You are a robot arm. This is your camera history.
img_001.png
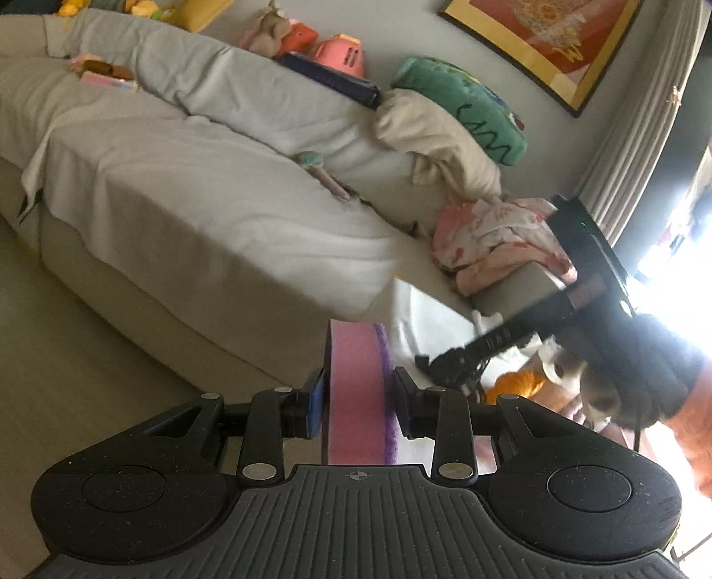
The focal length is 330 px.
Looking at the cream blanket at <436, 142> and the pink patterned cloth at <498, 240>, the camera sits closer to the pink patterned cloth.
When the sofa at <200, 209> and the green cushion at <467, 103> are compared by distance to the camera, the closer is the sofa.
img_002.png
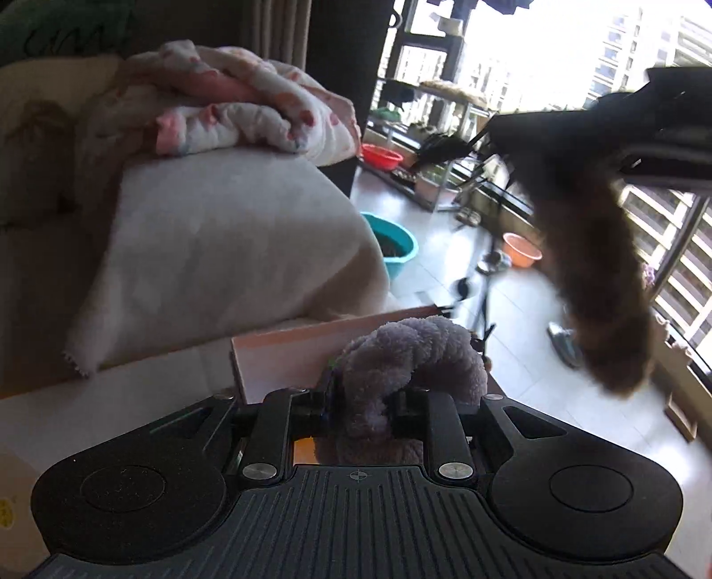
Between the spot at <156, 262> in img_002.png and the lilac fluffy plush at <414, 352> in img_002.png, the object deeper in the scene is the spot at <156, 262> in img_002.png.
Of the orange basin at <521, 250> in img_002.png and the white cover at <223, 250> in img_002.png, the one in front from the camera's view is the white cover.
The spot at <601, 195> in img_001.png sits 80.9 cm from the camera.
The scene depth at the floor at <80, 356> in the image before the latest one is 54.5 cm.
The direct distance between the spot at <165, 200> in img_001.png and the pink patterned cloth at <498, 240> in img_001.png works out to 71.4 cm.
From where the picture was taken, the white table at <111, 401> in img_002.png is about 22.4 cm away.
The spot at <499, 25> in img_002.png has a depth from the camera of 158.8 cm.
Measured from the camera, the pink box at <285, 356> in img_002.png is 26.5 cm away.
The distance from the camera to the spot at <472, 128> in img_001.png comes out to 88.2 cm.
